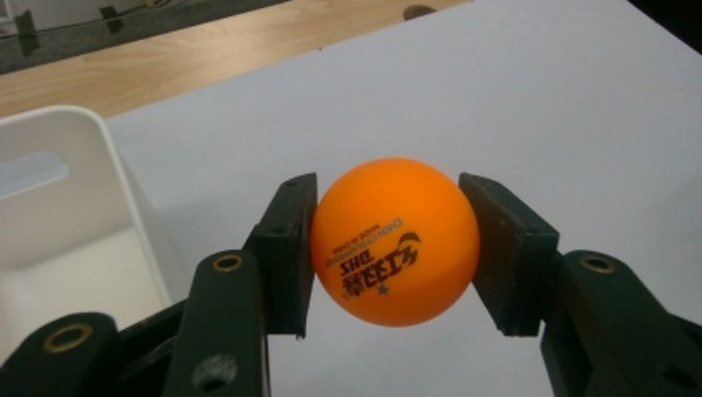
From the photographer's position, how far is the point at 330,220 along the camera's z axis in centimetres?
8.7

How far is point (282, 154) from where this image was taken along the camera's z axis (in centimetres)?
27.8

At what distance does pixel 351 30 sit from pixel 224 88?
0.167 m

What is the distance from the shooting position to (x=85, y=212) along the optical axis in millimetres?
209

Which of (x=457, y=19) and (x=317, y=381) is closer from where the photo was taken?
(x=317, y=381)

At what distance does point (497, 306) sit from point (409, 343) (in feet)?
0.513

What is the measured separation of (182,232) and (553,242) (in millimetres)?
229

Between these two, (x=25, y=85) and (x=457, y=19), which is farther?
(x=457, y=19)

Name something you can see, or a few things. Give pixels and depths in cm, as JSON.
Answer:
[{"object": "orange ball", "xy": [394, 240], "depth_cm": 7.9}, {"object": "white tray", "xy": [58, 224], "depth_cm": 20.5}]

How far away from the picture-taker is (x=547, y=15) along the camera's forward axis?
0.410 metres

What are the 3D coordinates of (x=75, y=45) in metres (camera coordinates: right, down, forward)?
(-0.959, -0.533, 1.238)

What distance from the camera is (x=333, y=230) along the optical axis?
0.280ft

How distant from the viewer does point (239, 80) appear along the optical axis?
0.310 meters

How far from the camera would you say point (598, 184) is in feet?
0.997

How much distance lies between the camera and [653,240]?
11.18 inches

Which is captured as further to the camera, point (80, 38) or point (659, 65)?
point (80, 38)

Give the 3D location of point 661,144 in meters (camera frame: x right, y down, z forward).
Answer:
(0.292, -0.051, 0.335)

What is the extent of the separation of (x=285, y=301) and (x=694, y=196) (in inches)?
15.39
